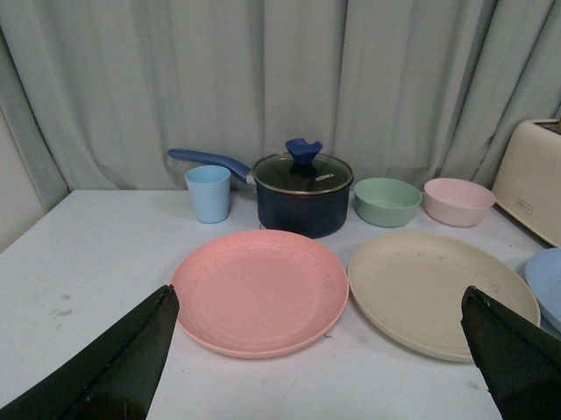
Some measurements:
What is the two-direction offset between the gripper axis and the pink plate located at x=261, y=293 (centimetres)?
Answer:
It's 3.4 centimetres to the left and 25.8 centimetres down.
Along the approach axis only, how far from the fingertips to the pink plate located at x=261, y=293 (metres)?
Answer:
0.278 metres more.
